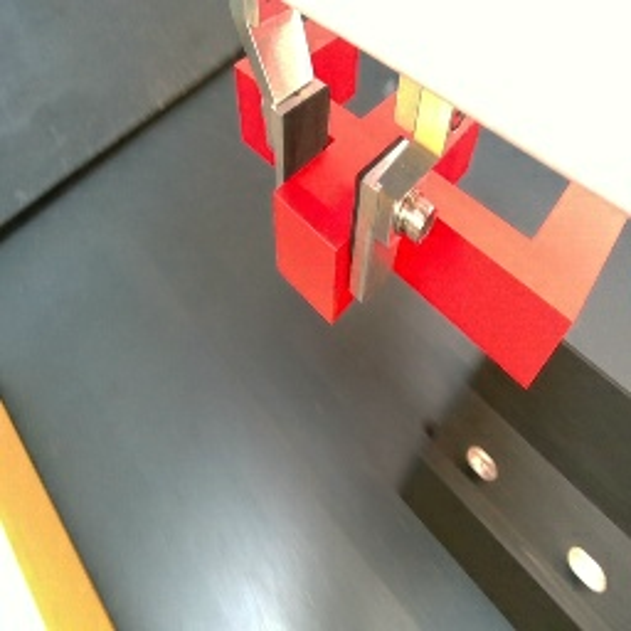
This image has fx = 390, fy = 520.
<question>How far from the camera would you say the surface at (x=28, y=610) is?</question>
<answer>125 millimeters</answer>
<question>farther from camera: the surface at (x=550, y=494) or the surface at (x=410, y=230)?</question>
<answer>the surface at (x=550, y=494)</answer>
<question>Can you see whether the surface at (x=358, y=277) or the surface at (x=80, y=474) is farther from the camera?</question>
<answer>the surface at (x=80, y=474)</answer>
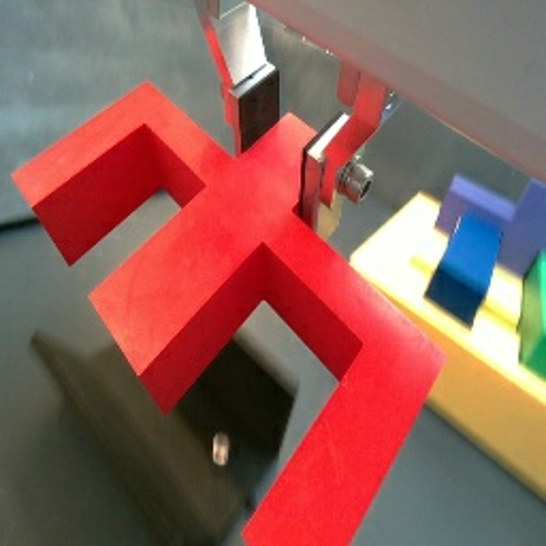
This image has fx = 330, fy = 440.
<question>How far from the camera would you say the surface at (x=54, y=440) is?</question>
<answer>182 millimeters</answer>
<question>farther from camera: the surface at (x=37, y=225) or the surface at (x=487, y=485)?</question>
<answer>the surface at (x=37, y=225)</answer>
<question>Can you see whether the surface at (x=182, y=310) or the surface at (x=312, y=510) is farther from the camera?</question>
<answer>the surface at (x=182, y=310)</answer>
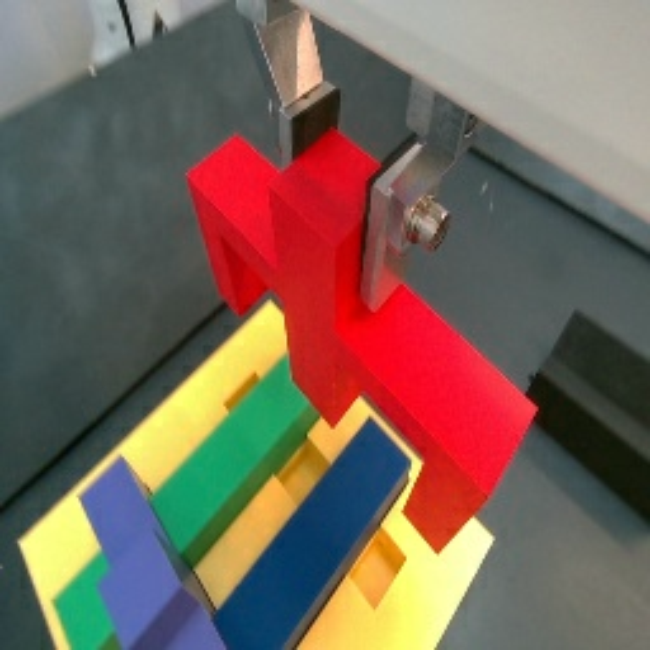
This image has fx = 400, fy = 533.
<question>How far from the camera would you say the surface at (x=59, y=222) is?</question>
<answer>354 millimeters</answer>
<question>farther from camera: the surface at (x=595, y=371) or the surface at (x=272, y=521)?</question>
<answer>the surface at (x=595, y=371)</answer>
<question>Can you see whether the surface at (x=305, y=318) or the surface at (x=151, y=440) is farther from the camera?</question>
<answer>the surface at (x=151, y=440)</answer>
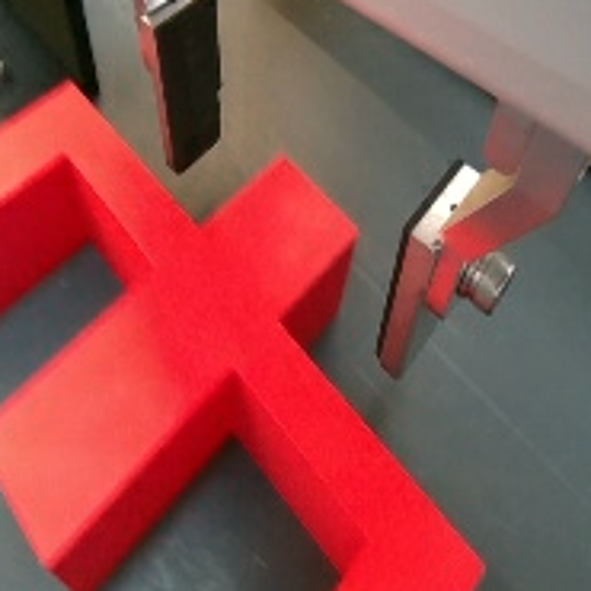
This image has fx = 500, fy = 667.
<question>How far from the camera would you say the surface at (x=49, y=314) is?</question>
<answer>153 millimeters</answer>
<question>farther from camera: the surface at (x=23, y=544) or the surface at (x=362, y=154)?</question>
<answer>the surface at (x=362, y=154)</answer>
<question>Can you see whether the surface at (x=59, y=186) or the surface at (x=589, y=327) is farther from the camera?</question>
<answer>the surface at (x=589, y=327)</answer>
